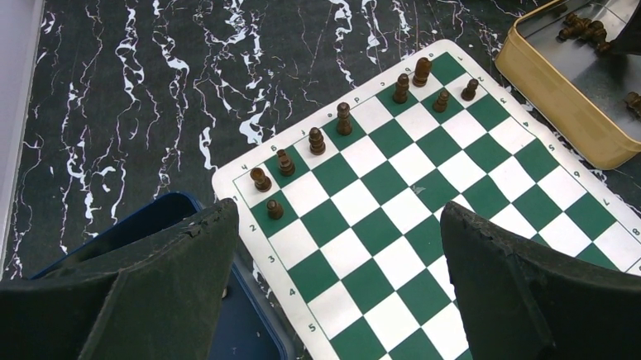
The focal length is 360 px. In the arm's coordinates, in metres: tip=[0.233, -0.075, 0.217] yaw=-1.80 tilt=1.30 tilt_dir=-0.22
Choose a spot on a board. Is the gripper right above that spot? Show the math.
Board: at (349, 258)
Where the gripper would land: (342, 272)
Error right in the image: about 0.006 m
Error up in the image: about 0.013 m
Image right, in the arm's axes = (cos(yaw), sin(yaw)) = (cos(-1.80), sin(-1.80)) = (-0.227, -0.974)
Image up, in the arm's axes = (-sin(yaw), cos(yaw)) = (0.974, -0.227)
Move = error right * image right + error up * image up = 0.006 * (-0.227, -0.974) + 0.013 * (0.974, -0.227) = (0.011, -0.009) m
New position = tip + move = (0.233, -0.075) + (0.011, -0.009) = (0.244, -0.084) m
Length of the move = sqrt(0.011^2 + (-0.009)^2) = 0.014 m
Lined up (within 0.02 m)? 0.014 < 0.02, so yes
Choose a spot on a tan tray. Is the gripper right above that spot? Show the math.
Tan tray: at (544, 60)
Where the gripper would land: (342, 272)
Error right in the image: about 0.206 m
Error up in the image: about 0.201 m
Image right, in the arm's axes = (cos(yaw), sin(yaw)) = (cos(-1.80), sin(-1.80)) = (-0.227, -0.974)
Image up, in the arm's axes = (-sin(yaw), cos(yaw)) = (0.974, -0.227)
Move = error right * image right + error up * image up = 0.206 * (-0.227, -0.974) + 0.201 * (0.974, -0.227) = (0.149, -0.246) m
New position = tip + move = (0.233, -0.075) + (0.149, -0.246) = (0.382, -0.321) m
Length of the move = sqrt(0.149^2 + (-0.246)^2) = 0.288 m
Lined up (within 0.02 m)? 0.288 >= 0.02, so no
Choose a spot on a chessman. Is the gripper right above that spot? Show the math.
Chessman: at (638, 106)
Where the gripper would land: (342, 272)
Error right in the image: about 0.324 m
Error up in the image: about 0.174 m
Image right, in the arm's axes = (cos(yaw), sin(yaw)) = (cos(-1.80), sin(-1.80)) = (-0.227, -0.974)
Image up, in the arm's axes = (-sin(yaw), cos(yaw)) = (0.974, -0.227)
Move = error right * image right + error up * image up = 0.324 * (-0.227, -0.974) + 0.174 * (0.974, -0.227) = (0.096, -0.355) m
New position = tip + move = (0.233, -0.075) + (0.096, -0.355) = (0.329, -0.430) m
Length of the move = sqrt(0.096^2 + (-0.355)^2) = 0.368 m
Lined up (within 0.02 m)? 0.368 >= 0.02, so no
